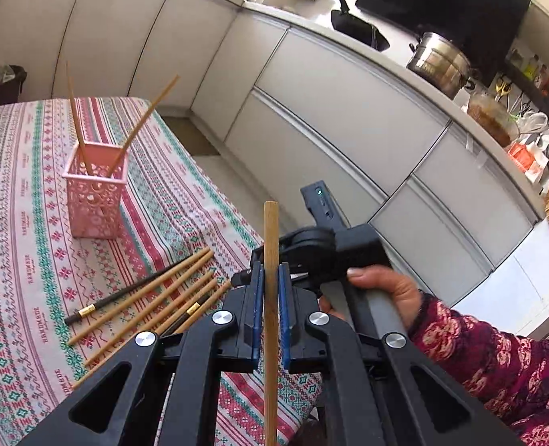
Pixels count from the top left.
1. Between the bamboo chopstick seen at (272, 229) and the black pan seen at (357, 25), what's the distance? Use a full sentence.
A straight line from the bamboo chopstick seen at (272, 229) to the black pan seen at (357, 25) would be 107.9 cm long.
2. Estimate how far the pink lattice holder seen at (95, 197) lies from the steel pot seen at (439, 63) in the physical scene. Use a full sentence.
The estimated distance from the pink lattice holder seen at (95, 197) to the steel pot seen at (439, 63) is 108.1 cm.
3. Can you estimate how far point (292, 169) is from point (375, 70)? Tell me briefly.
The Euclidean distance from point (375, 70) to point (292, 169) measures 47.3 cm.
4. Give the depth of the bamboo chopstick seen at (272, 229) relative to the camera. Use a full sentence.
The estimated depth of the bamboo chopstick seen at (272, 229) from the camera is 12.4 cm.
